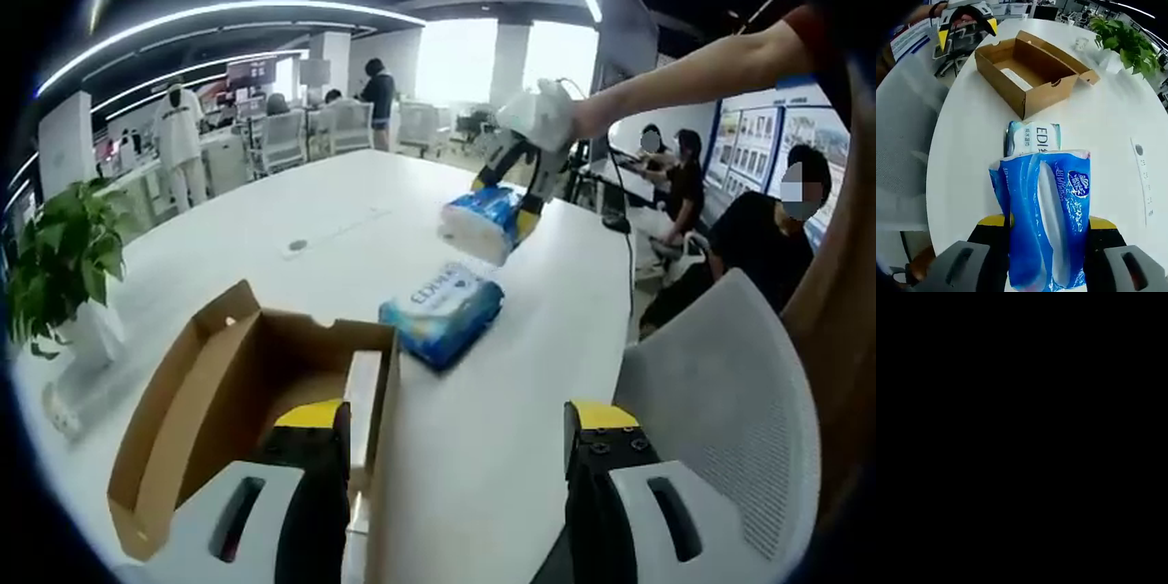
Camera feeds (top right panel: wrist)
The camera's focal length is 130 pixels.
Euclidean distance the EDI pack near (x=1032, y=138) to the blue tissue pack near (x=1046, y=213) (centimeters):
14
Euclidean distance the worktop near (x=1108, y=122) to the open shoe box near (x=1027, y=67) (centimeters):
32
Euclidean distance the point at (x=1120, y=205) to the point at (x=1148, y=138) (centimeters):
31
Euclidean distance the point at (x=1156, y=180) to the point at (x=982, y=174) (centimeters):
52
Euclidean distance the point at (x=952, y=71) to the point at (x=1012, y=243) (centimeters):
231
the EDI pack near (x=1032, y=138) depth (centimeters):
20
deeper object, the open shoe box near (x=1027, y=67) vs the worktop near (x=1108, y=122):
open shoe box
